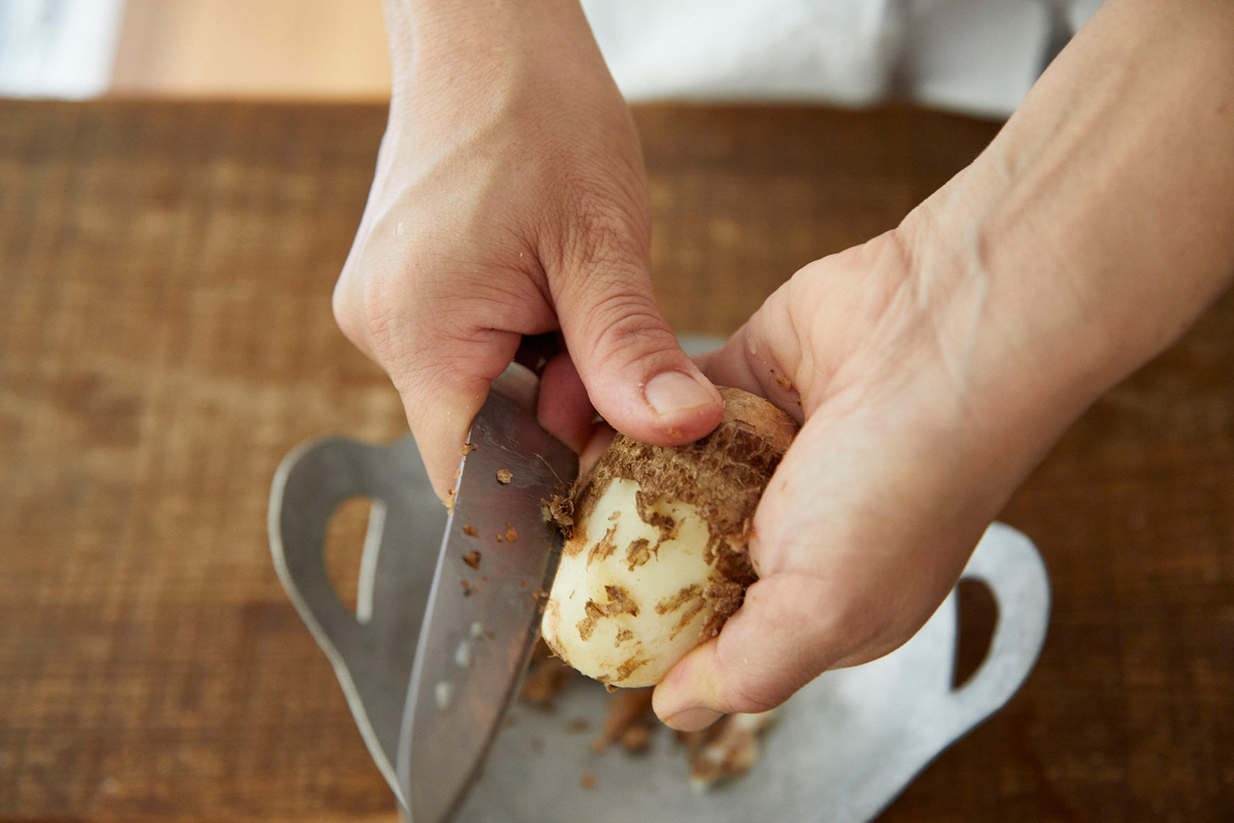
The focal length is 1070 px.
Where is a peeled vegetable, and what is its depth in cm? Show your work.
Location: (661, 546)
Endpoints: (578, 669), (760, 398)
Size in pixels = √((760 - 578)² + (669 - 398)²) = 326 px
Real size ≈ 6.3 cm
Distance from the camera = focal length · real size / size in pixels = 1070 · 6.3 / 326 = 20.7 cm
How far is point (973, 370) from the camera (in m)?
0.17
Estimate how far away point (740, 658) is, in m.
0.20
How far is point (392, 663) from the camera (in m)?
0.27
